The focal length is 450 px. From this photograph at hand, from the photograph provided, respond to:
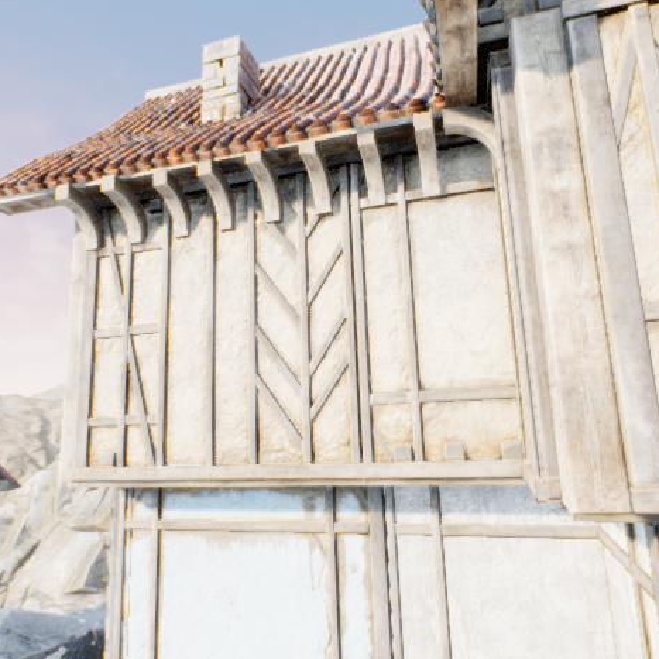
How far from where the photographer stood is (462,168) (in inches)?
156

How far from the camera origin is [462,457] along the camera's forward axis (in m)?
3.56

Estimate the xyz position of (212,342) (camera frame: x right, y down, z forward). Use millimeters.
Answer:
(-1119, 121, 4439)

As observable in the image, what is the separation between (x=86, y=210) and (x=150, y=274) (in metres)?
0.95

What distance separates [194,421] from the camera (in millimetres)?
4416

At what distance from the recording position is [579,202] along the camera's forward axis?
8.30 ft

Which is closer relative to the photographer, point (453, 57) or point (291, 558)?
point (453, 57)

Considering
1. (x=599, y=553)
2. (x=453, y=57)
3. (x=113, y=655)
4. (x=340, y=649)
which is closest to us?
(x=453, y=57)

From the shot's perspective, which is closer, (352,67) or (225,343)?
(225,343)

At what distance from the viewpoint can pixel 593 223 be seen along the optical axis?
2.48m

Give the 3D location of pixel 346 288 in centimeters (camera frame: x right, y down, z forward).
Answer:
(16, -37, 409)

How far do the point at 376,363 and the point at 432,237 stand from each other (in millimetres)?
1221

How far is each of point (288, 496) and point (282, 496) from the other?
0.06 metres

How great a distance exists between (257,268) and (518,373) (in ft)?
8.37

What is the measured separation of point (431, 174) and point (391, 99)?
1119 mm

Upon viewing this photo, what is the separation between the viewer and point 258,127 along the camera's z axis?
178 inches

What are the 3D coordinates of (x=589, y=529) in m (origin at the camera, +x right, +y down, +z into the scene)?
(2.21, 1.70, 3.71)

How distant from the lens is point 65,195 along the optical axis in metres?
4.71

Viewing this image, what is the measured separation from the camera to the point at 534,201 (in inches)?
103

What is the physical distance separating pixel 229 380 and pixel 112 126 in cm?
477

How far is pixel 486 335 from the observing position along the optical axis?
369 cm

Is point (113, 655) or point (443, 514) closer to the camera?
point (443, 514)

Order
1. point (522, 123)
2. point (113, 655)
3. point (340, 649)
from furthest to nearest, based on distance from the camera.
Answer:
point (113, 655)
point (340, 649)
point (522, 123)
